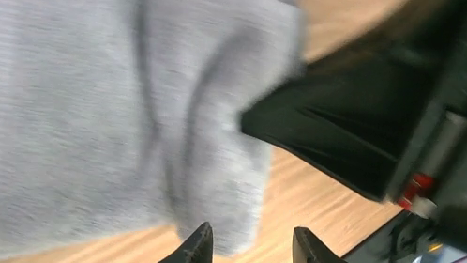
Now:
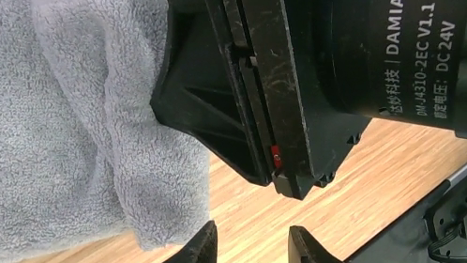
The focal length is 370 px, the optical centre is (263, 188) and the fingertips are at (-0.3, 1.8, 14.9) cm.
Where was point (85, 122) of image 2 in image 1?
[163, 116]
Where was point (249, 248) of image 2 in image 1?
[270, 247]
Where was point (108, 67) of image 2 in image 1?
[227, 73]
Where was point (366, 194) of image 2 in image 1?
[359, 210]
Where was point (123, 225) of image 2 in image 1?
[168, 225]
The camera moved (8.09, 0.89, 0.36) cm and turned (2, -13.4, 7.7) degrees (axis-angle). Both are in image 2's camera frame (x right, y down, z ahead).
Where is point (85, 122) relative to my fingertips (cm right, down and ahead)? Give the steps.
Same point in image 1: (163, 116)
Lens distortion: small
With the camera's turn undone = (163, 116) rotated by (-2, 13.4, -7.7) degrees = (244, 139)
Shift in x = 244 - 85 = 159 px
Pixels from centre = 244 - 263 = -19 px
Depth = (focal length * move right - pixels from centre * move ahead) / shift = (370 * 8.09 - (-19) * 0.36) / 159 = (2993.3 - (-6.84)) / 159 = 3000.14 / 159 = 18.9 cm
Right of the camera = (x - centre x) * depth / focal length = (85 - 263) * 18.9 / 370 = -9.1 cm
Down from the camera = (y - centre y) * depth / focal length = (122 - 188) * 18.9 / 370 = -3.4 cm
From the fingertips = (right, down, depth) - fingertips = (-9.1, -3.4, 18.9) - (-0.3, 1.8, 14.9) = (-8.8, -5.2, 4.0) cm
Between the fingers? no
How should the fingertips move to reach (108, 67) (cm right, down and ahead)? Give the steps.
Same point in image 1: (227, 73)
Lens distortion: small
With the camera's turn undone = (227, 73) rotated by (-2, 13.4, -7.7) degrees = (299, 87)
Shift in x = 299 - 108 = 191 px
Pixels from centre = 299 - 263 = 36 px
Depth = (focal length * move right - pixels from centre * move ahead) / shift = (370 * 8.09 - 36 * 0.36) / 191 = (2993.3 - 12.96) / 191 = 2980.34 / 191 = 15.6 cm
Right of the camera = (x - centre x) * depth / focal length = (108 - 263) * 15.6 / 370 = -6.5 cm
Down from the camera = (y - centre y) * depth / focal length = (67 - 188) * 15.6 / 370 = -5.1 cm
From the fingertips = (right, down, depth) - fingertips = (-6.5, -5.1, 15.6) - (-0.3, 1.8, 14.9) = (-6.2, -6.9, 0.7) cm
Between the fingers? no
